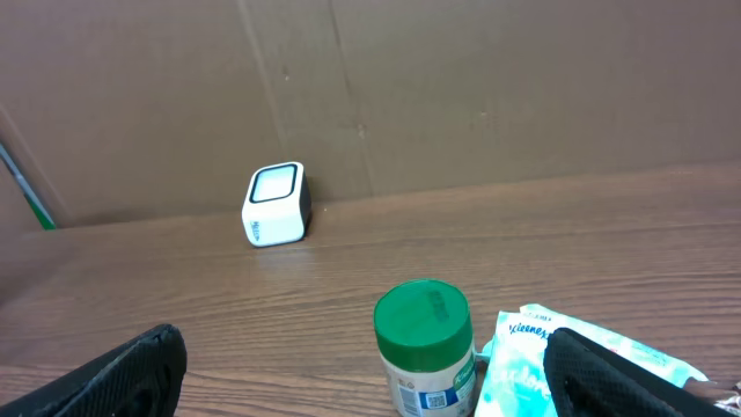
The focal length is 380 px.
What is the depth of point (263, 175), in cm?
61.0
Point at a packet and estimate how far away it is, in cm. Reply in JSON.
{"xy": [515, 393], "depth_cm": 23.3}
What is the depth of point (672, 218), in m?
0.417
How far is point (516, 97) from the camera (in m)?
0.536
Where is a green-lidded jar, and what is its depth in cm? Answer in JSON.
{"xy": [423, 326], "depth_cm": 23.8}
